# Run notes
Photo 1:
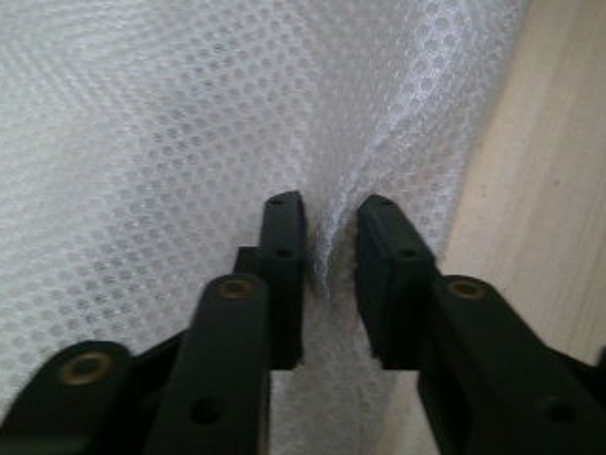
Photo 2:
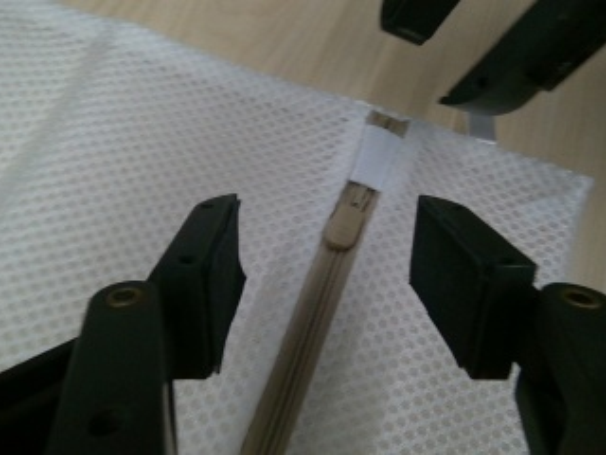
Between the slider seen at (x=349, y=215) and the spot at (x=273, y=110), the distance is 2.1 inches.
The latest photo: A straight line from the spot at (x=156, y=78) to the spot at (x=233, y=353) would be 4.4 inches long.
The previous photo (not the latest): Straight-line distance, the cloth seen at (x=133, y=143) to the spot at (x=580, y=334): 5.3 inches.
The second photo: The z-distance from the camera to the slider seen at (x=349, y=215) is 5.9 inches.
